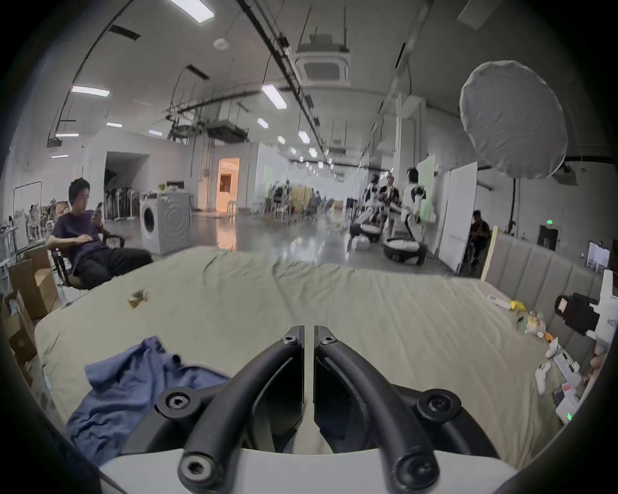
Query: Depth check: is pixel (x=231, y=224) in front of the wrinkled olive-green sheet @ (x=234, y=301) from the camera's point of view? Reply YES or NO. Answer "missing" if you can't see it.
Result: NO
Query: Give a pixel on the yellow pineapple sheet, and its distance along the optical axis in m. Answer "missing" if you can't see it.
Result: missing
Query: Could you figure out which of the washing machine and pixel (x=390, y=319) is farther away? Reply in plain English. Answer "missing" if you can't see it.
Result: My answer is the washing machine.
